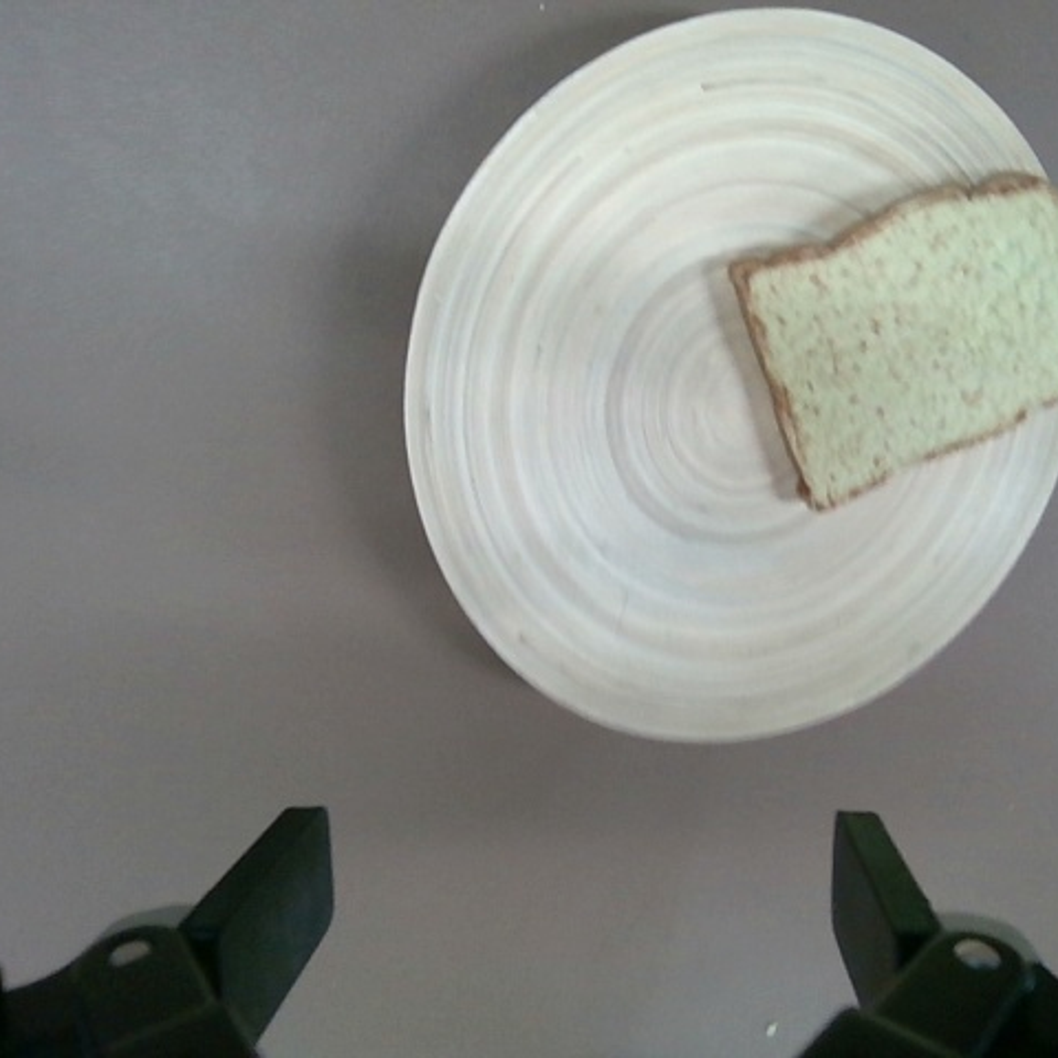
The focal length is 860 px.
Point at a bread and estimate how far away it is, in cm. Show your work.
Position in the image: (909, 336)
Endpoints: (887, 207), (974, 441)
Size in pixels = sqrt((974 - 887)^2 + (441 - 207)^2) = 250 px
Real size: about 11.0 cm
Depth = focal length * real size / size in pixels = 860 * 11.0 / 250 = 37.8 cm
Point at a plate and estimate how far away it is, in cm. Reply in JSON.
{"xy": [624, 538], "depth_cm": 38.7}
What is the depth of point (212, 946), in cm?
11.3
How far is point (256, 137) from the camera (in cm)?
30.9
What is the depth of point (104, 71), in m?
0.290
